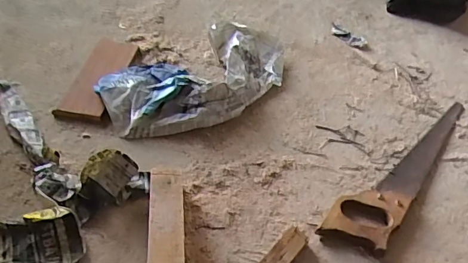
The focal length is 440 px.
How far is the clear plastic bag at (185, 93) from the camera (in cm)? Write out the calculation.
Endpoints: (112, 126), (281, 45)
Physical size ≈ 34.6 cm
Size in the image = sqrt((281 - 112)^2 + (126 - 45)^2) = 187 px
Depth = focal length * physical size / size in the image = 440 * 34.6 / 187 = 81.4 cm
